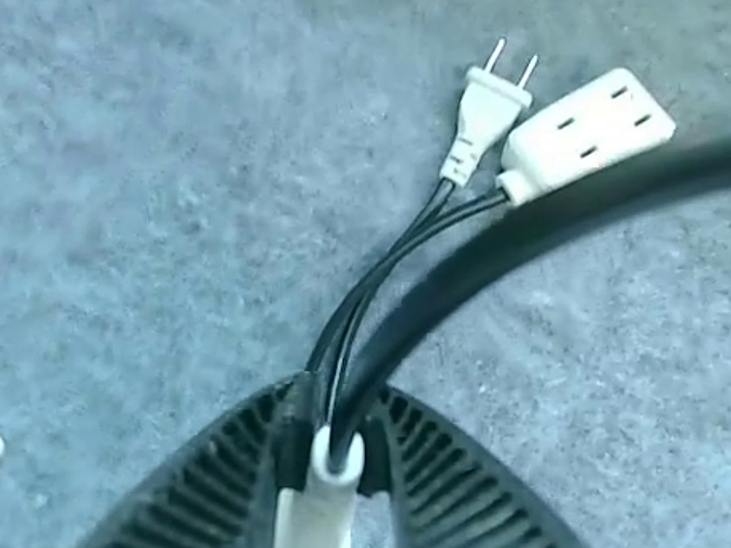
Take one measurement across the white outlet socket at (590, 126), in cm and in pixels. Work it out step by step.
True size ≈ 5.2 cm
Edge pixels: (502, 164), (653, 100)
Apparent size = √((653 - 502)² + (164 - 100)²) = 164 px
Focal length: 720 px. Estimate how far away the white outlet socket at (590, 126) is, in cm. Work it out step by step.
Depth = focal length · true size / apparent size = 720 · 5.2 / 164 = 22.8 cm
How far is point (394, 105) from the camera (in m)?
0.252
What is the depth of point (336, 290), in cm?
23.1
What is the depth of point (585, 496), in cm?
21.5
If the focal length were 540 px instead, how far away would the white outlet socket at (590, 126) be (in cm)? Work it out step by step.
Depth = focal length · true size / apparent size = 540 · 5.2 / 164 = 17.1 cm
